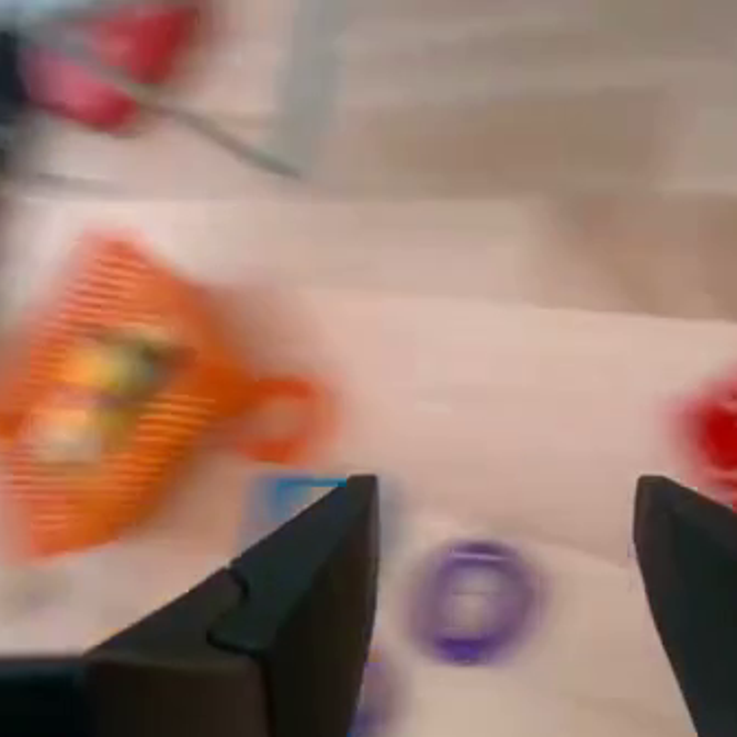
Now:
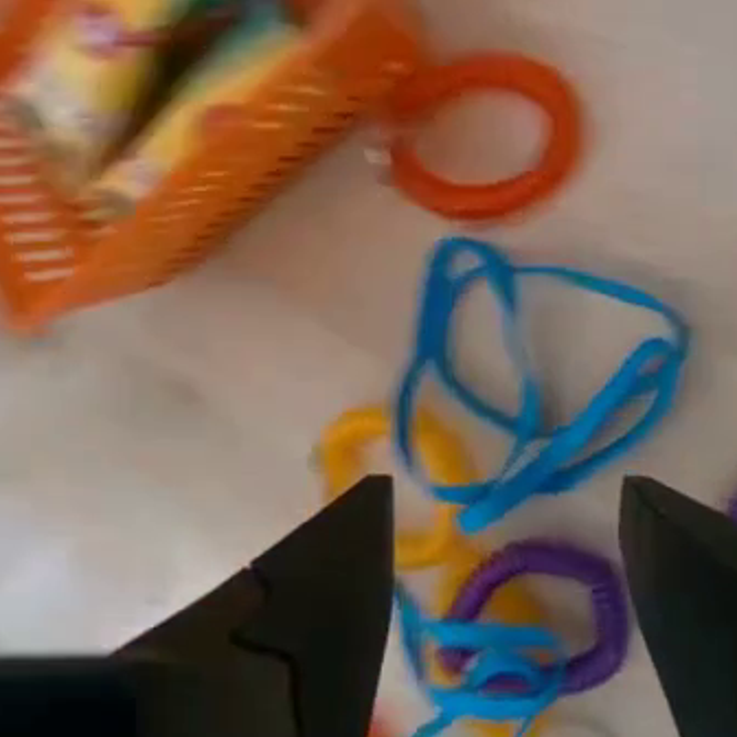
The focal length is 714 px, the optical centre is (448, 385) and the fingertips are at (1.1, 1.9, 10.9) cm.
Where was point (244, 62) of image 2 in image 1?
[157, 399]
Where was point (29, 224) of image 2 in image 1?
[44, 500]
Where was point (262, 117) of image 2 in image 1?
[158, 421]
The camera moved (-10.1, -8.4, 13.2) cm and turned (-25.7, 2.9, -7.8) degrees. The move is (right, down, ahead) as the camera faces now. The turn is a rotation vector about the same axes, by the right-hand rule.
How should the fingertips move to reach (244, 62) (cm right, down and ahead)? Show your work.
Match in image 1: (157, 399)
Lens distortion: small
With the camera's turn undone = (157, 399) rotated by (25.7, -2.9, 7.8) degrees = (102, 5)
Disparity in x = 102 − 244 = -142 px
Pixels from centre = 102 − 448 = -346 px
Depth = (focal length × move right − pixels from centre × move ahead) ÷ disparity = (714 × (-10.1) − (-346) × 13.2) ÷ (-142) = (-7211.4 − (-4567.2)) ÷ (-142) = -2644.2 ÷ (-142) = 18.6 cm
Right of the camera = (x − centre x) × depth ÷ focal length = (244 − 448) × 18.6 ÷ 714 = -5.3 cm
Down from the camera = (y − centre y) × depth ÷ focal length = (62 − 385) × 18.6 ÷ 714 = -8.4 cm
From the fingertips = (right, down, depth) − fingertips = (-5.3, -8.4, 18.6) − (1.1, 1.9, 10.9) = (-6.4, -10.3, 7.7) cm
If I closed now, would that point be between the fingertips? no
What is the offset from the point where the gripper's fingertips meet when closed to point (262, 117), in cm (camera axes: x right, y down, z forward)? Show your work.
Match in image 1: (158, 421)
Lens distortion: small
With the camera's turn undone = (158, 421) rotated by (25.7, -2.9, 7.8) degrees = (105, 32)
Disparity in x = 105 − 262 = -157 px
Pixels from centre = 105 − 448 = -343 px
Depth = (focal length × move right − pixels from centre × move ahead) ÷ disparity = (714 × (-10.1) − (-343) × 13.2) ÷ (-157) = (-7211.4 − (-4527.6)) ÷ (-157) = -2683.8 ÷ (-157) = 17.1 cm
Right of the camera = (x − centre x) × depth ÷ focal length = (262 − 448) × 17.1 ÷ 714 = -4.5 cm
Down from the camera = (y − centre y) × depth ÷ focal length = (117 − 385) × 17.1 ÷ 714 = -6.4 cm
From the fingertips = (right, down, depth) − fingertips = (-4.5, -6.4, 17.1) − (1.1, 1.9, 10.9) = (-5.6, -8.3, 6.2) cm
If I closed now, would that point be between the fingertips? no
